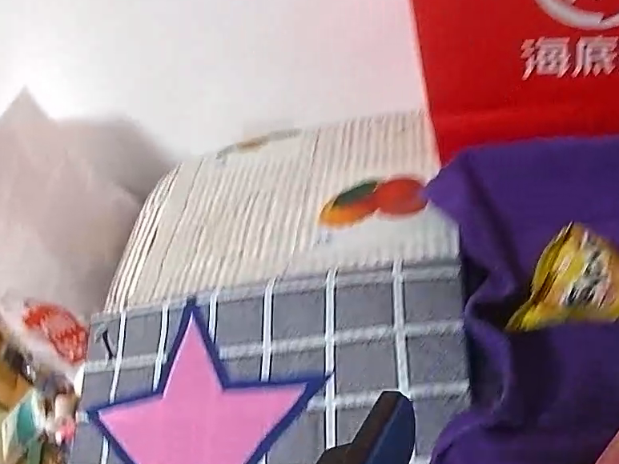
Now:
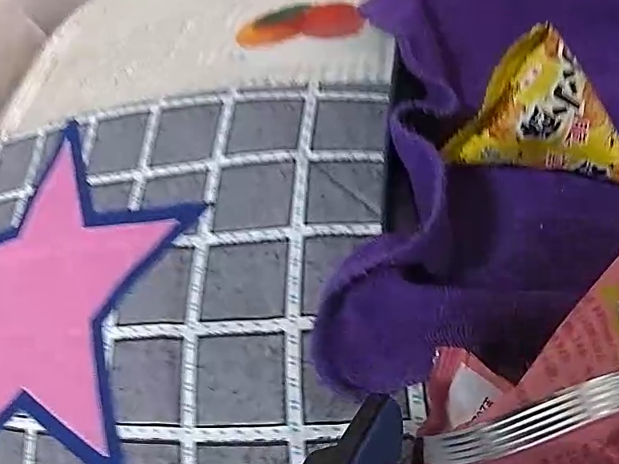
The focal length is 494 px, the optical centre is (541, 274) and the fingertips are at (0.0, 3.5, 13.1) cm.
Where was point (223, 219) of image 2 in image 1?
[343, 386]
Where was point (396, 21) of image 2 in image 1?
[454, 205]
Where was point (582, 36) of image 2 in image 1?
[610, 197]
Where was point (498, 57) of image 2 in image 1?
[538, 253]
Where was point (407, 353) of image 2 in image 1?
out of view
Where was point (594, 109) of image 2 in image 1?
out of view
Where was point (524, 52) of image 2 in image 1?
[556, 248]
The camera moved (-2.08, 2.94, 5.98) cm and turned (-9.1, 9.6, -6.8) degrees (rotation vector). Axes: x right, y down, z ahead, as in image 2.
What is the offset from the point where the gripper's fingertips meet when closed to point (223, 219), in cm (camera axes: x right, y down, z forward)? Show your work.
In image 1: (343, 386)
Lens distortion: too large to triangulate
Depth ≈ 16.9 cm
Right of the camera ≈ -12.9 cm
Down from the camera ≈ -2.2 cm
From the fingertips = (right, down, depth) − fingertips = (-12.9, -2.2, 16.9) − (0.0, 3.5, 13.1) = (-12.9, -5.7, 3.8) cm
Between the fingers? no
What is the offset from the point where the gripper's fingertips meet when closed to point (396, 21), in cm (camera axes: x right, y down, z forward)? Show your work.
In image 1: (454, 205)
Lens distortion: too large to triangulate
Depth ≈ 20.1 cm
Right of the camera ≈ -6.7 cm
Down from the camera ≈ -11.8 cm
From the fingertips = (right, down, depth) − fingertips = (-6.7, -11.8, 20.1) − (0.0, 3.5, 13.1) = (-6.7, -15.3, 7.0) cm
Between the fingers? no
